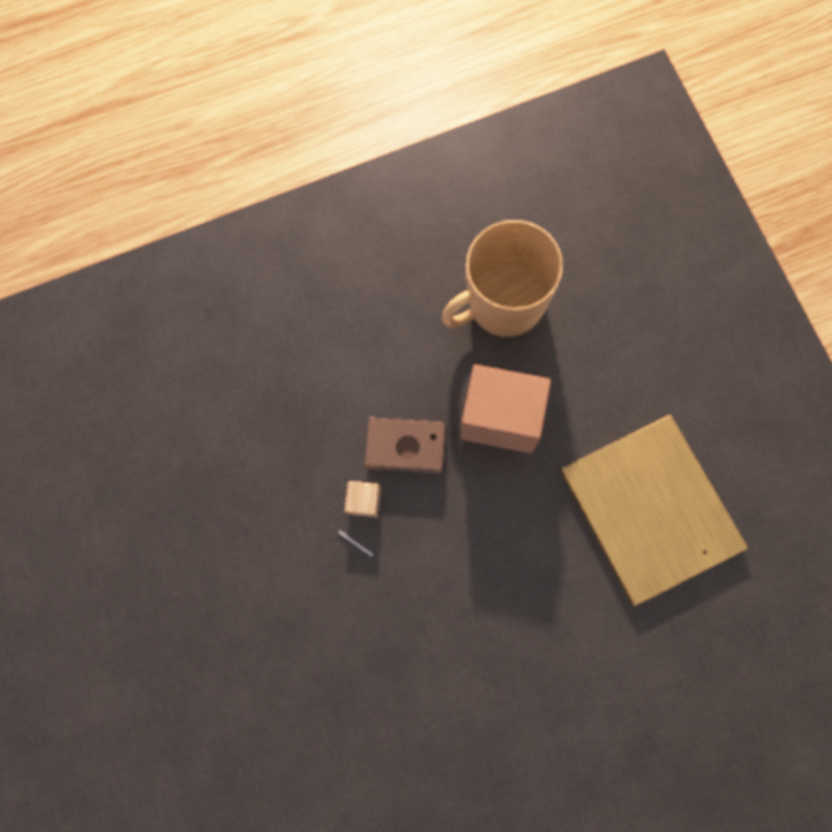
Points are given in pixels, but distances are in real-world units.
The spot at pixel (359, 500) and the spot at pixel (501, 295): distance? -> roughly 9.4 in
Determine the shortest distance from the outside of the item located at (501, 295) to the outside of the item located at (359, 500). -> roughly 6.2 in
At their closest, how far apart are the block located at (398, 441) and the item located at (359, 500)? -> roughly 0.7 in
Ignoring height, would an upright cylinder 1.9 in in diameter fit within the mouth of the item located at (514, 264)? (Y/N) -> Y
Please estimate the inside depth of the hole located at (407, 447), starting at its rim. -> roughly 0.3 in
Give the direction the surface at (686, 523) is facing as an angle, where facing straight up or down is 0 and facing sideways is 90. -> roughly 0 deg
